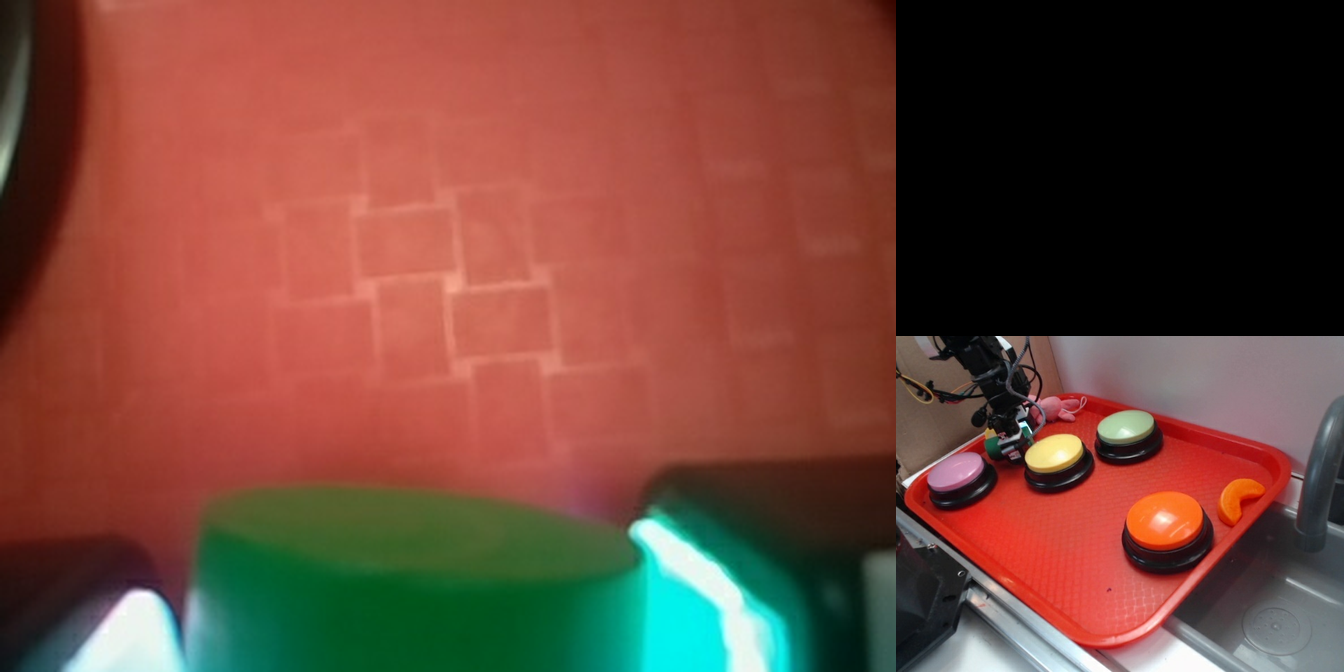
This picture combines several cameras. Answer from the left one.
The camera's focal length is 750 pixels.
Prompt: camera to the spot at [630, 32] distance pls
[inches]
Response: 3 in.

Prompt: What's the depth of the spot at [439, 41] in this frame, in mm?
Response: 75 mm.

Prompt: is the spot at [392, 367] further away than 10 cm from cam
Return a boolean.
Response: False

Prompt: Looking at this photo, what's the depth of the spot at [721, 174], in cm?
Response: 7 cm.

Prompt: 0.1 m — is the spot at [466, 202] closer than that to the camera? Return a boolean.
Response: True

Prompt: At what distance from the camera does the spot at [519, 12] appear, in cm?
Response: 8 cm.

